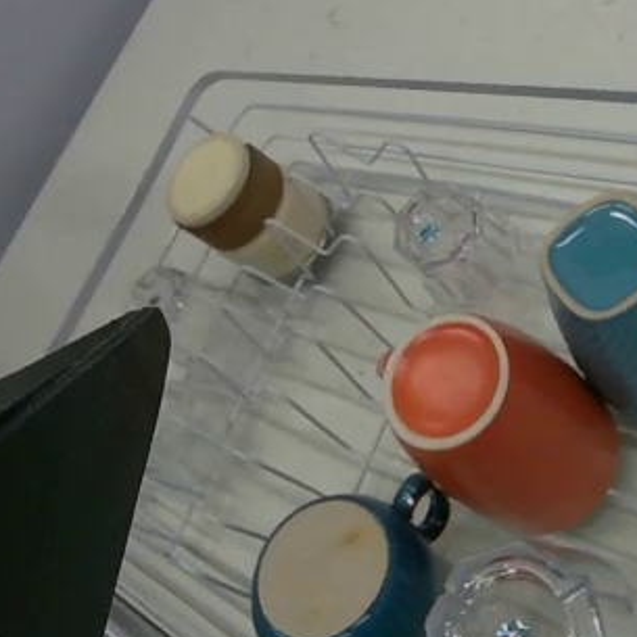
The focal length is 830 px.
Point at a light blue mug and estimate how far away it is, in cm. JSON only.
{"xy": [623, 260], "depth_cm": 30.9}
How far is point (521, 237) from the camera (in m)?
0.492
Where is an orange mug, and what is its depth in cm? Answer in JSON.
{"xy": [491, 414], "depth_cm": 30.8}
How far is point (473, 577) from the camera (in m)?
0.299
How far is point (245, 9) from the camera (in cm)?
78.2
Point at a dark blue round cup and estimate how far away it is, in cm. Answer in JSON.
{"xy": [347, 577], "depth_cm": 34.2}
